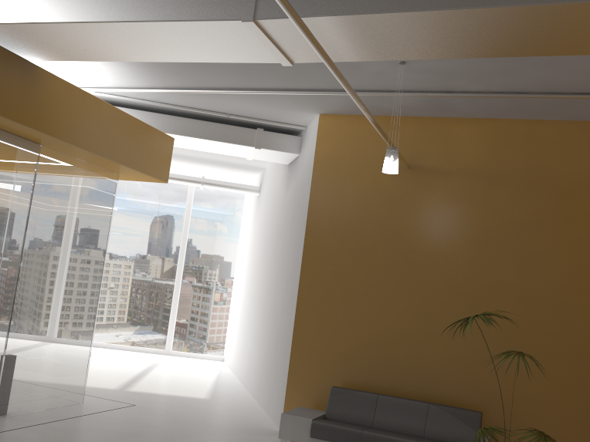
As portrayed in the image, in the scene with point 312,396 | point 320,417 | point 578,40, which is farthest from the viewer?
point 312,396

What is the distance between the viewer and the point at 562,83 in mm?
7545

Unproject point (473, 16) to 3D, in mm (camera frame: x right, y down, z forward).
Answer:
(1317, -1516, 5091)

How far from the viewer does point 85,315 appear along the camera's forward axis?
9406mm

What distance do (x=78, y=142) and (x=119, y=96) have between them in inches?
89.2

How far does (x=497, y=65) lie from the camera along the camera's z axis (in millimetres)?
7242

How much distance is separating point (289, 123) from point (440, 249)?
126 inches

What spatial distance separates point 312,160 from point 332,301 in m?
2.08

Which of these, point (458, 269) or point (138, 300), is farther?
point (138, 300)

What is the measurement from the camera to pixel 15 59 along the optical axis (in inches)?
278

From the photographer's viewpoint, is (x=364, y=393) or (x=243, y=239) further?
(x=243, y=239)

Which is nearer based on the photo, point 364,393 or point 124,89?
point 364,393

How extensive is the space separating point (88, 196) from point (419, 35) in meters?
5.45

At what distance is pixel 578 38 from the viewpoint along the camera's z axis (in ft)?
17.4

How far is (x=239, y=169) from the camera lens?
15.3 m

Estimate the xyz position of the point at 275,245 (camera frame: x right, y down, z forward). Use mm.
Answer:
(-350, 435, 12104)

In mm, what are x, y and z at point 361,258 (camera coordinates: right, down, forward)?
(902, 507, 9435)

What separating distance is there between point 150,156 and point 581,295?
5978 millimetres

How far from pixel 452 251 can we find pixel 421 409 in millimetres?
2060

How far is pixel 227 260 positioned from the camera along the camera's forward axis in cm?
1756

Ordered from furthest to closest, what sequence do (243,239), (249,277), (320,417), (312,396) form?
(243,239) → (249,277) → (312,396) → (320,417)

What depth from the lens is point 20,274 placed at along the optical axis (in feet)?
26.6

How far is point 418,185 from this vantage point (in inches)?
367
